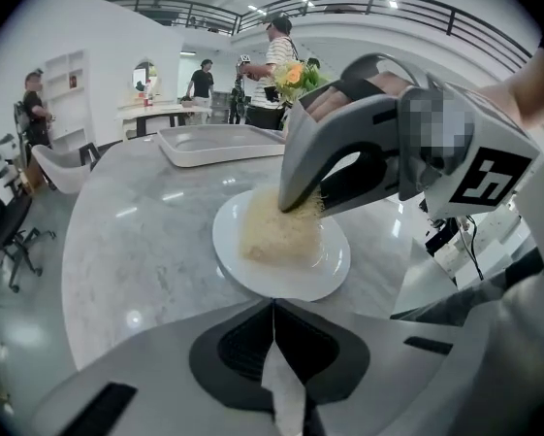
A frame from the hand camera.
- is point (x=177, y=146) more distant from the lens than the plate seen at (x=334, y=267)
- Yes
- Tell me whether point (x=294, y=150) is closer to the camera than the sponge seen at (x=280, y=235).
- Yes
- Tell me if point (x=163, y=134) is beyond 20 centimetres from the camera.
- Yes
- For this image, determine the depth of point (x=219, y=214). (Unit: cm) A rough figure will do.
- ~15 centimetres
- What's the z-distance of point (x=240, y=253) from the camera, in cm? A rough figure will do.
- ~12 centimetres
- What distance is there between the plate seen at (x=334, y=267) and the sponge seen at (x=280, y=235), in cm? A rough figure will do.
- ~7 centimetres
